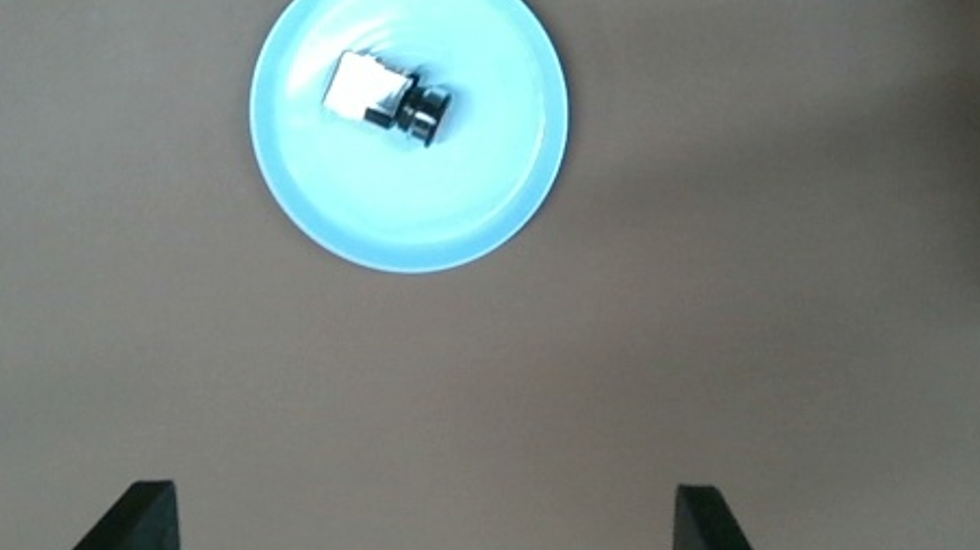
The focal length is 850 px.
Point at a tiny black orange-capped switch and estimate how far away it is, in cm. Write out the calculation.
Pixel: (394, 101)
Edge pixels: (330, 76), (444, 114)
Span in the image = sqrt((444 - 330)^2 + (114 - 76)^2) = 120 px
True span: about 7.2 cm
Depth = focal length * true span / span in the image = 850 * 7.2 / 120 = 51.0 cm
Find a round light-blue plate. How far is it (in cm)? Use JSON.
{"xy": [503, 179], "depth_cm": 50.9}
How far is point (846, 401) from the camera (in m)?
0.543
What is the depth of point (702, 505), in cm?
14.0
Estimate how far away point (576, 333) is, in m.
0.537
